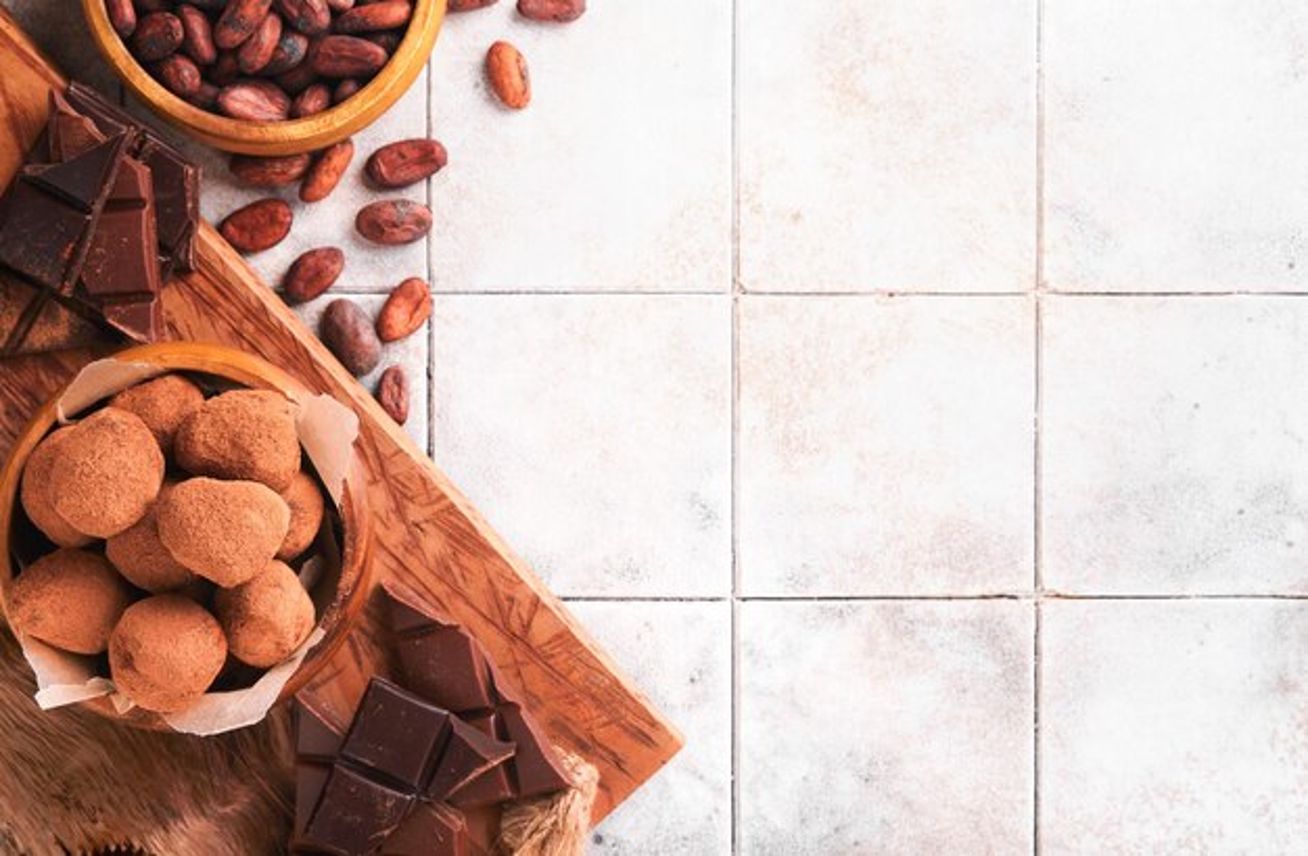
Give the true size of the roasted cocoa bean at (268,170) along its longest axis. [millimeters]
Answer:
25
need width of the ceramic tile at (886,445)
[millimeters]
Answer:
103
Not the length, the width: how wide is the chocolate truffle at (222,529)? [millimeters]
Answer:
33
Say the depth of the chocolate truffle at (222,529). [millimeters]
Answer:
557
